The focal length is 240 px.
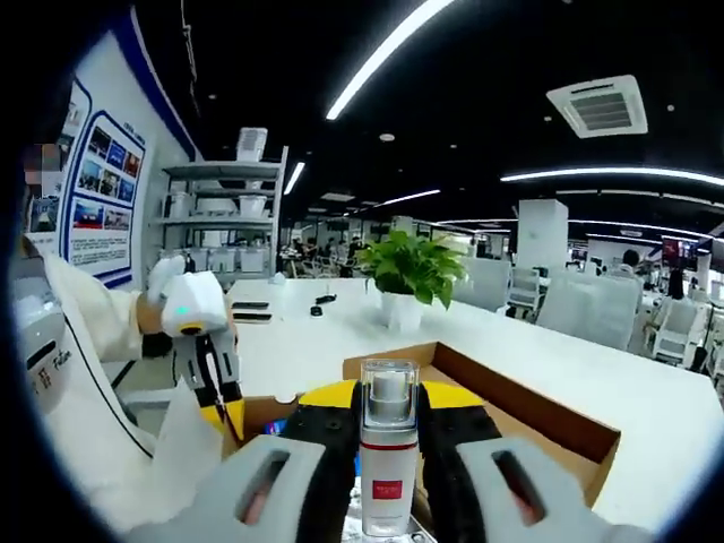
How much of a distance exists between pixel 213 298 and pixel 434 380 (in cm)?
29.8

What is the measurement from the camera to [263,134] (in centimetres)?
195.8

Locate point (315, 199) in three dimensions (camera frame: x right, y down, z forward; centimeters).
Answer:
(-165.9, -188.3, 555.9)

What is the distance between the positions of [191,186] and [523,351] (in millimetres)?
4072

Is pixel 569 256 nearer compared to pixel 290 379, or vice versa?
pixel 290 379

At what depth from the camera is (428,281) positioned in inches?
28.80

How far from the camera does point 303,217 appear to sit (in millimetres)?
5366

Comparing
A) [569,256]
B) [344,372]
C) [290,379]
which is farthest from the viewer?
[569,256]

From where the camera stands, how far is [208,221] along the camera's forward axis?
1799 millimetres

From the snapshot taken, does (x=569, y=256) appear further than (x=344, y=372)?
Yes

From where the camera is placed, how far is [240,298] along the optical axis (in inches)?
40.05

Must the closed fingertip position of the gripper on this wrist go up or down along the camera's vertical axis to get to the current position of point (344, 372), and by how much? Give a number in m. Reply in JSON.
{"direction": "down", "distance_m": 0.070}

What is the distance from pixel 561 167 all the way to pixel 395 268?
3841 mm

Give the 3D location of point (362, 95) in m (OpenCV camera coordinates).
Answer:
(-0.220, -2.050, 2.142)

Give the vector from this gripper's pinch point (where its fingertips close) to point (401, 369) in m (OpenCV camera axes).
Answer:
(-0.002, -0.011, -0.021)

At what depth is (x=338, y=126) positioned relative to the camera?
284.3 cm

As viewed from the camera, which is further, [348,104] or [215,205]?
[215,205]

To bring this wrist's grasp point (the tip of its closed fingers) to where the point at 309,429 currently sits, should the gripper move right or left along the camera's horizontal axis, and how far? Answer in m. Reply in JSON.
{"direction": "left", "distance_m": 0.035}

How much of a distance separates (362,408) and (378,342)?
1.953ft

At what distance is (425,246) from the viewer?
29.73 inches

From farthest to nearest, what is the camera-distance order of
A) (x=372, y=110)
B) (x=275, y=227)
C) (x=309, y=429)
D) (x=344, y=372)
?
(x=372, y=110) → (x=275, y=227) → (x=344, y=372) → (x=309, y=429)

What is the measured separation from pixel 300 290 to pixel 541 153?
3.61 meters

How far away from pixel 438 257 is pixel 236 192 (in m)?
3.23

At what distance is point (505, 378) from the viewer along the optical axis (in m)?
0.24

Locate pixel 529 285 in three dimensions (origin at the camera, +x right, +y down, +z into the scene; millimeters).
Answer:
(1986, 138, 2757)

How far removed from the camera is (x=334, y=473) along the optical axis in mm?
50

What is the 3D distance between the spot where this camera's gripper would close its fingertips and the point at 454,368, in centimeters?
22.8
